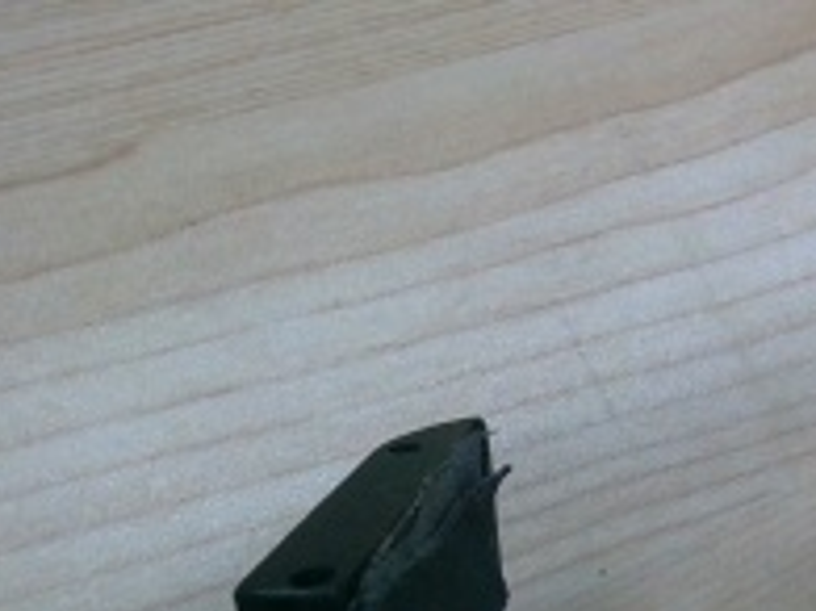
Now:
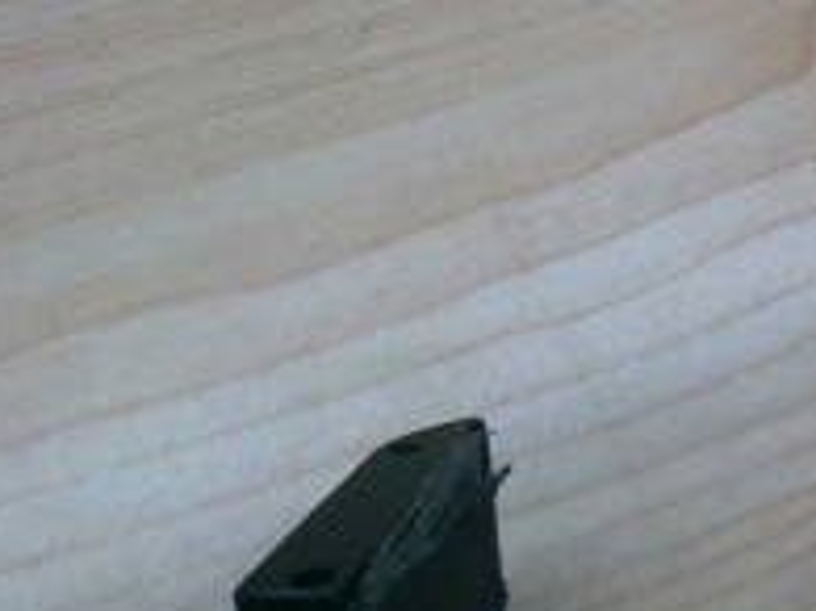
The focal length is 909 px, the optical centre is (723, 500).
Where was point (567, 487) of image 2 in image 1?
[683, 355]
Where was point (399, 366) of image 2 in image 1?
[538, 247]
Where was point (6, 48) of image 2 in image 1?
out of view
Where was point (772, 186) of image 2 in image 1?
out of view
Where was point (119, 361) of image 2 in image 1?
[298, 231]
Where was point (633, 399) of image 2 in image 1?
[741, 285]
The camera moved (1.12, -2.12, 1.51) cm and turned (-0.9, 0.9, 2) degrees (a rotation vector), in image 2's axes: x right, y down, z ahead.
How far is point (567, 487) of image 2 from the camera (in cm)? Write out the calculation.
Match in image 1: (683, 355)
Lens distortion: small
Corrected for the turn = (683, 355) rotated by (0.9, -0.9, -2) degrees = (663, 342)
Parallax in y = 342 - 487 = -145 px
Pixels from centre = 342 - 500 = -158 px
Depth = (focal length × move down - pixels from centre × move ahead) / parallax = (909 × (-2.12) - (-158) × 1.51) / (-145) = (-1927.08 - (-238.58)) / (-145) = -1688.5 / (-145) = 11.6 cm
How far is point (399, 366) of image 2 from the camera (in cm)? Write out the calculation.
Match in image 1: (538, 247)
Lens distortion: small
Corrected for the turn = (538, 247) rotated by (0.9, -0.9, -2) degrees = (513, 238)
Parallax in y = 238 - 366 = -128 px
Pixels from centre = 238 - 500 = -262 px
Depth = (focal length × move down - pixels from centre × move ahead) / parallax = (909 × (-2.12) - (-262) × 1.51) / (-128) = (-1927.08 - (-395.62)) / (-128) = -1531.46 / (-128) = 12.0 cm
